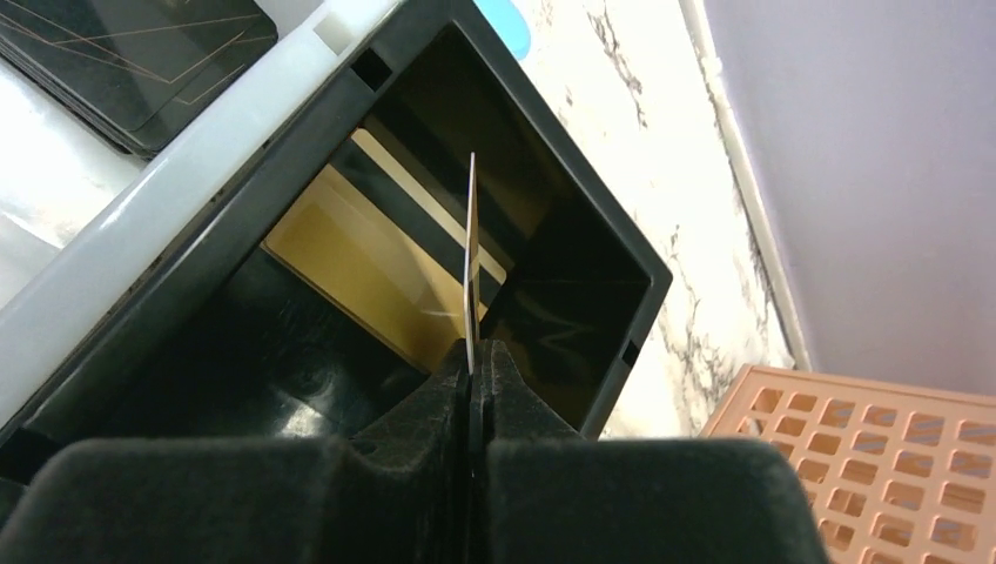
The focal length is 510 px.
Left of the end effector or right of it, where's the black strip seen at (375, 185)?
left

how far ahead of the gripper tips is the black strip seen at (375, 185) along its axis
I need it in meters.
0.056

